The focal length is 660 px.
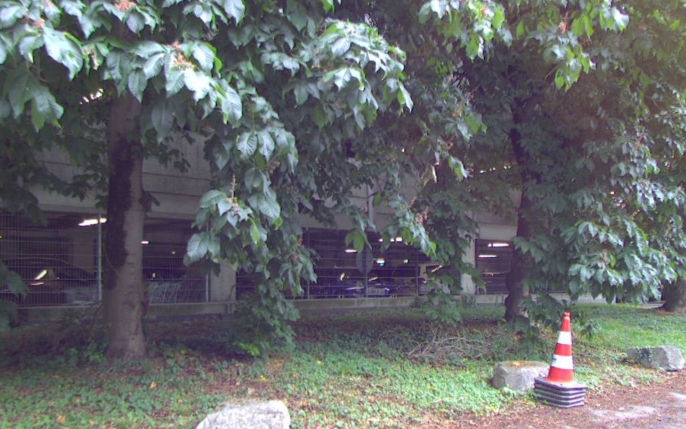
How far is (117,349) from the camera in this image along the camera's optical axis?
22.3 ft

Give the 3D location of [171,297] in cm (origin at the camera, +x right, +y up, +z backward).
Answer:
(-326, -151, -1229)

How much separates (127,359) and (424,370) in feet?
11.5

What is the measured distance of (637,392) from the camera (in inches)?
304

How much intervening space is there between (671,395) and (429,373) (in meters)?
2.73

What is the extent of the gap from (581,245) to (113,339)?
6.43 m

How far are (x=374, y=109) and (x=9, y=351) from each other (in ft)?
17.2

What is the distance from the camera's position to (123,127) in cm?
700

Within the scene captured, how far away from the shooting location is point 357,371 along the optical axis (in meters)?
7.62

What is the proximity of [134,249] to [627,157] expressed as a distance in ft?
20.0

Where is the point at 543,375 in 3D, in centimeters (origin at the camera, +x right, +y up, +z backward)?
(213, -165, -707)

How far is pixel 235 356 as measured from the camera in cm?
764

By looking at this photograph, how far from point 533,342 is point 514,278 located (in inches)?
122

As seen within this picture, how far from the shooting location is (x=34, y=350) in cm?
694

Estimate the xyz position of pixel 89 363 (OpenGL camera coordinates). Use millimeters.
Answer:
(-2562, -1438, -6445)

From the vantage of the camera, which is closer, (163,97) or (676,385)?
(163,97)

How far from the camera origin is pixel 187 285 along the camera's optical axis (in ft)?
41.4

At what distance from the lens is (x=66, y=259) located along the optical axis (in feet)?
36.0

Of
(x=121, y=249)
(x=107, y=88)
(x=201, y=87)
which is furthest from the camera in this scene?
(x=121, y=249)

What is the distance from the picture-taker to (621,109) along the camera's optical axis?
353 inches

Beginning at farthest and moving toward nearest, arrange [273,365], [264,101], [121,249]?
[273,365]
[121,249]
[264,101]

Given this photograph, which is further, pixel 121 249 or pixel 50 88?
pixel 121 249

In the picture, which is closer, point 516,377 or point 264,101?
point 264,101
